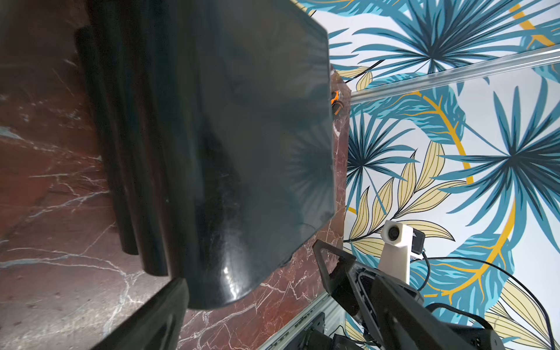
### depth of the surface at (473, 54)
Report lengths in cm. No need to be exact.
approx. 57 centimetres

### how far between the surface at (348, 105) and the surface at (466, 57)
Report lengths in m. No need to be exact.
approx. 0.36 metres

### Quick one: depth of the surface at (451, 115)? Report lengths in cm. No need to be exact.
approx. 65 centimetres

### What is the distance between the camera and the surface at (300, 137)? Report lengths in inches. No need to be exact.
approx. 7 inches

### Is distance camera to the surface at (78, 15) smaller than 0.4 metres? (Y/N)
Y

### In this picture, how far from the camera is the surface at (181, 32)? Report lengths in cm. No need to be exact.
approx. 10 centimetres

